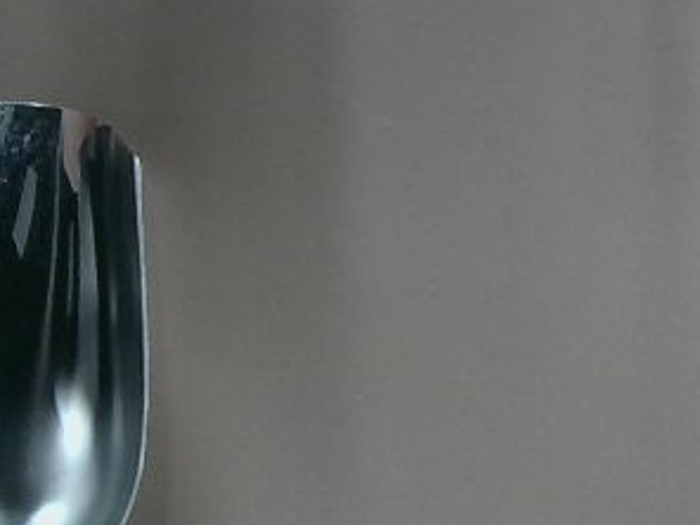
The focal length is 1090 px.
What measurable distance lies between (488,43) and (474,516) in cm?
14.4

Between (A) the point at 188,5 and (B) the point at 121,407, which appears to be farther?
(A) the point at 188,5

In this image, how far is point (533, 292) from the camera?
13.02 inches

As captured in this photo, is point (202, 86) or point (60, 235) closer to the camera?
point (60, 235)

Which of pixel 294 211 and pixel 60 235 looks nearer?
pixel 60 235

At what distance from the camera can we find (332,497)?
33.3 cm

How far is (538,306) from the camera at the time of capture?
331 millimetres

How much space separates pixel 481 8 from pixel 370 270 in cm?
8.6

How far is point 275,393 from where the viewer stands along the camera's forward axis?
0.332 metres

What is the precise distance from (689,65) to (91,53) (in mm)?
181

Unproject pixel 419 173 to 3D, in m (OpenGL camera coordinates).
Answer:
(0.021, 0.027, -0.330)

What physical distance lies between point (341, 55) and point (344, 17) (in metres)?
0.011

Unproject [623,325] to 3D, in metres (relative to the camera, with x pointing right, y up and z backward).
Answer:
(0.083, -0.019, -0.331)

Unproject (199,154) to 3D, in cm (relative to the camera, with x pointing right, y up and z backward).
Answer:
(-4.5, 3.2, -33.0)

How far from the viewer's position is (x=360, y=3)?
0.329m

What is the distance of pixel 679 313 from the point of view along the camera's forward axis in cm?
33.1

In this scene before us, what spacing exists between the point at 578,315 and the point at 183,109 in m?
0.135

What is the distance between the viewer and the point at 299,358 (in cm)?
33.2

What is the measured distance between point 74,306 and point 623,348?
162 millimetres

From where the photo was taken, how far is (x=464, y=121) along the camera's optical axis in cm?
32.9

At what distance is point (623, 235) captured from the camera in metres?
0.330
